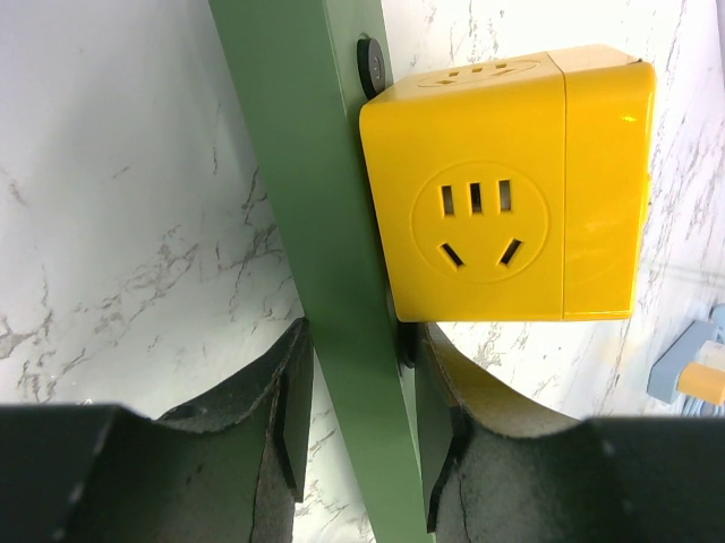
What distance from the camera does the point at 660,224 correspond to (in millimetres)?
422

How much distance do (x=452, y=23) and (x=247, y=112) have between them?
118 mm

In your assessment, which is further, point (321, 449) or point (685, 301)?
point (685, 301)

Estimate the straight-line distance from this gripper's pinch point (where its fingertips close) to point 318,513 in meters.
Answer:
0.108

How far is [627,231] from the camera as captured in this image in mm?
94

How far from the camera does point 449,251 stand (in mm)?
110

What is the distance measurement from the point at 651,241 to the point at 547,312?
381 millimetres

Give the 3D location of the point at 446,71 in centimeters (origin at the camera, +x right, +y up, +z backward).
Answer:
(2.2, 5.6, -12.4)

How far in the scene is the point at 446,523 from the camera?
0.273 ft

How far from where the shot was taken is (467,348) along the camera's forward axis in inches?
9.83

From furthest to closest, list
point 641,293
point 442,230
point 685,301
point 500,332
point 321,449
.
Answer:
point 685,301 > point 641,293 > point 500,332 > point 321,449 > point 442,230

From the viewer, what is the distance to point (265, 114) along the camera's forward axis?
0.359ft

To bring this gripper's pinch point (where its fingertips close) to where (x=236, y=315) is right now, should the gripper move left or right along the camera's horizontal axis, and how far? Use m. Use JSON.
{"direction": "left", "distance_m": 0.044}

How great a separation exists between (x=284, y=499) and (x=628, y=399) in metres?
0.512

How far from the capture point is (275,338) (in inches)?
6.44

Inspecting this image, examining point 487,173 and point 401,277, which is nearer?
point 487,173

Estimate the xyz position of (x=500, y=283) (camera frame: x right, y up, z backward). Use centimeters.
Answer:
(3.2, -0.2, -10.8)

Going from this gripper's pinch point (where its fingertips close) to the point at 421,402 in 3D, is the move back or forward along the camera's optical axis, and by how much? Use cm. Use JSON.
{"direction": "back", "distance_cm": 3.0}

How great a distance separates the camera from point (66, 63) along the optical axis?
0.345 ft

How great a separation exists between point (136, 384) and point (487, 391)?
106 mm

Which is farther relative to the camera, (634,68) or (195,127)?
(195,127)

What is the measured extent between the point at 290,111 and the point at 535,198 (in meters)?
0.061

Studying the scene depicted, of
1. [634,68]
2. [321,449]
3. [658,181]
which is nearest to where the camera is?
[634,68]

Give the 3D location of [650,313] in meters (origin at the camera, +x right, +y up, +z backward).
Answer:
(0.300, -0.043, -0.468)

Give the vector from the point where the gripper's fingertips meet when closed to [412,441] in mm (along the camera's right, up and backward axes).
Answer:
(17, -40, -5)

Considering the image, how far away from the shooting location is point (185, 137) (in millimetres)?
127

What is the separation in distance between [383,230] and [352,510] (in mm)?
168
